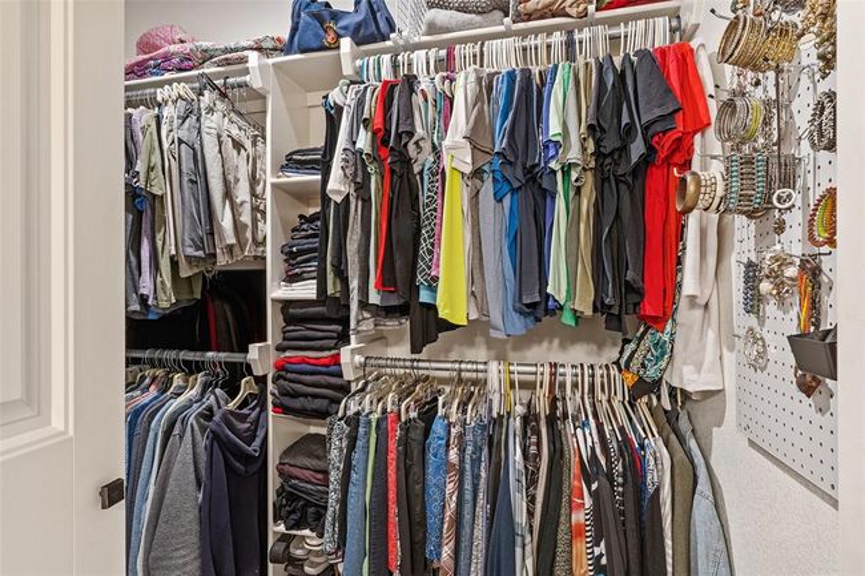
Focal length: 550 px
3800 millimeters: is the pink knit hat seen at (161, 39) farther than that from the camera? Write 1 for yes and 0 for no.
0

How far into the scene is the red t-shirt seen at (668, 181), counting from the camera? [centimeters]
120.0 centimeters

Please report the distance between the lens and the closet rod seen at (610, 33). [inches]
54.5 inches

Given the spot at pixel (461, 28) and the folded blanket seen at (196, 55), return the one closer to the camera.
the spot at pixel (461, 28)

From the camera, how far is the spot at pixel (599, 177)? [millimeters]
1253 millimeters

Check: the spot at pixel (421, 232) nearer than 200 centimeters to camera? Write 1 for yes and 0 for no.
1

